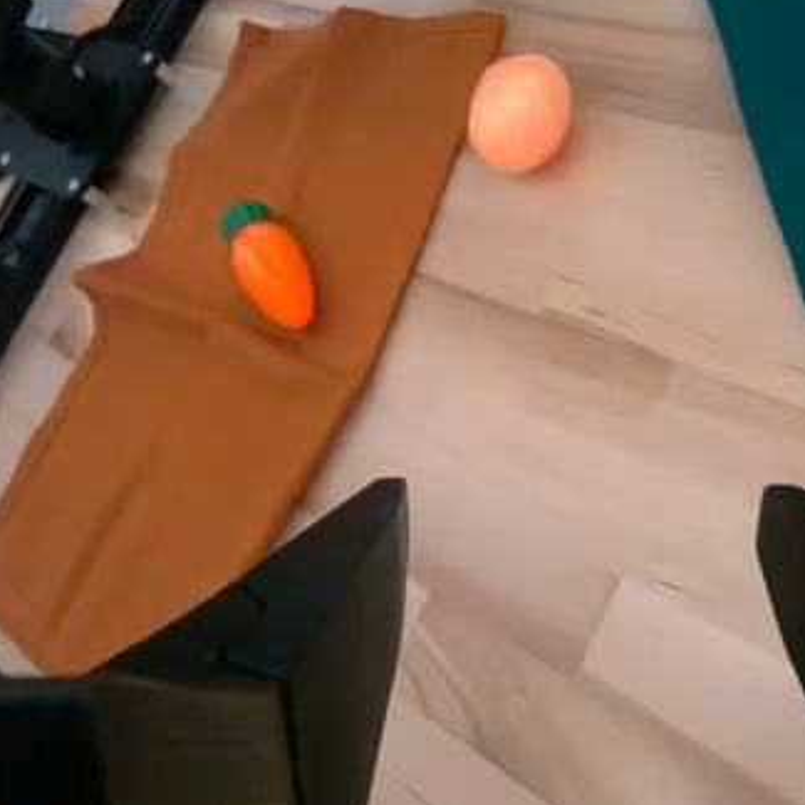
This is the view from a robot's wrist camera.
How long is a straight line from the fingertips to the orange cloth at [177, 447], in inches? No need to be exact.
About 16 inches.

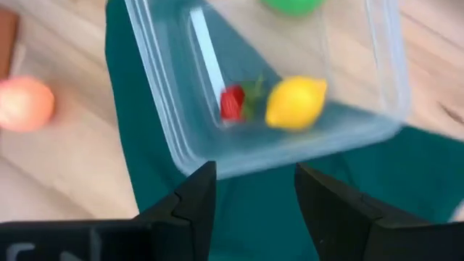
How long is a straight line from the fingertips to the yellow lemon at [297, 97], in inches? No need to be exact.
About 4 inches.

